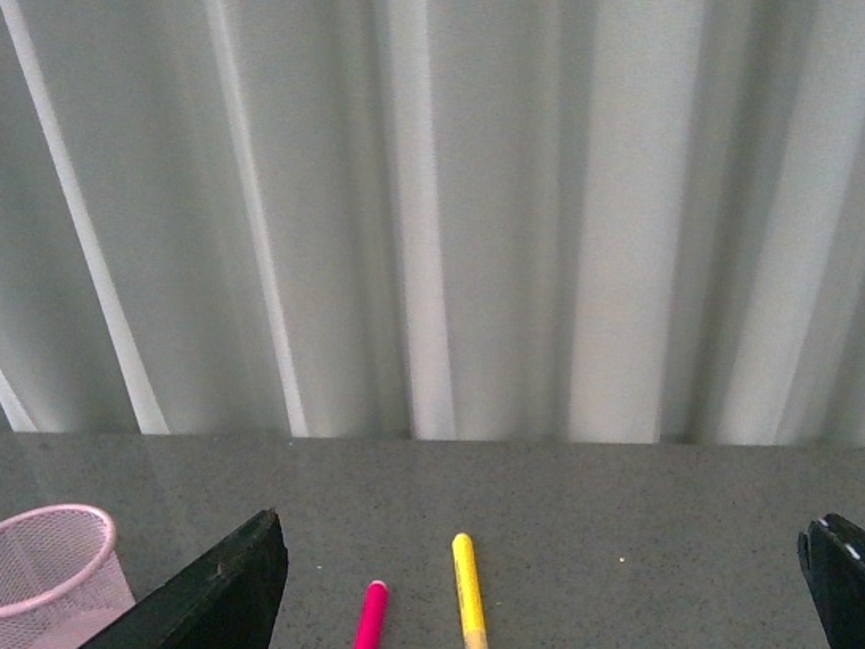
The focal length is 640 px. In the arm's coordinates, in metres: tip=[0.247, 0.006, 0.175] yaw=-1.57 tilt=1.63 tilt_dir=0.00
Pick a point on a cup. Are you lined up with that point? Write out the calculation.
Cup: pixel (45, 611)
Spot straight below the gripper: below the image
Offset right in the image: about -0.254 m
Offset up in the image: about 0.173 m
Image right, in the arm's axes = (cos(yaw), sin(yaw)) = (cos(-1.57), sin(-1.57)) = (0.001, -1.000)
Image up, in the arm's axes = (-sin(yaw), cos(yaw)) = (1.000, 0.001)
Move = offset right * image right + offset up * image up = -0.254 * (0.001, -1.000) + 0.173 * (1.000, 0.001) = (0.173, 0.254) m
Target = tip + move = (0.247, 0.006) + (0.173, 0.254) = (0.420, 0.260) m
Distance to move = sqrt(0.173^2 + 0.254^2) = 0.307 m
Lined up (within 0.02 m)? 0.307 >= 0.02, so no
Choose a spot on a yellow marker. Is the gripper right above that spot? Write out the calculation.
Yellow marker: pixel (469, 605)
Spot straight below the gripper: below the image
Offset right in the image: about -0.024 m
Offset up in the image: about 0.249 m
Image right, in the arm's axes = (cos(yaw), sin(yaw)) = (cos(-1.57), sin(-1.57)) = (0.001, -1.000)
Image up, in the arm's axes = (-sin(yaw), cos(yaw)) = (1.000, 0.001)
Move = offset right * image right + offset up * image up = -0.024 * (0.001, -1.000) + 0.249 * (1.000, 0.001) = (0.249, 0.024) m
Target = tip + move = (0.247, 0.006) + (0.249, 0.024) = (0.496, 0.030) m
Distance to move = sqrt(0.249^2 + 0.024^2) = 0.250 m
Lined up (within 0.02 m)? 0.250 >= 0.02, so no
